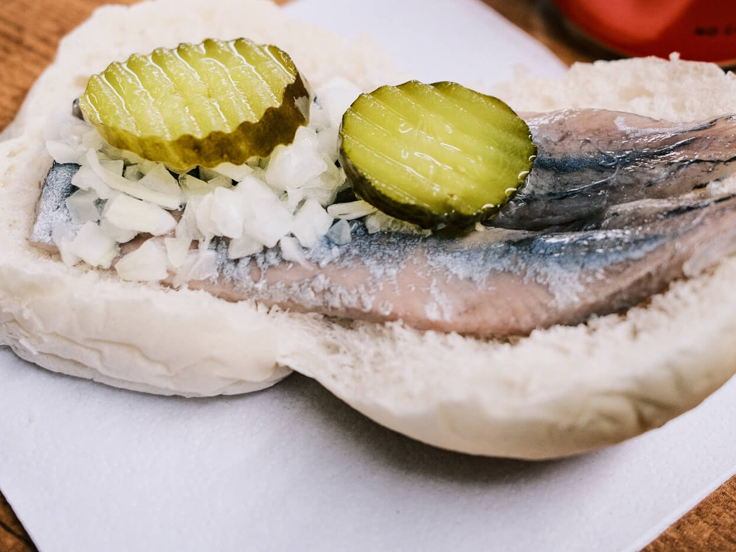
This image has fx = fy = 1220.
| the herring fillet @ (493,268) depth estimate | 9 inches |
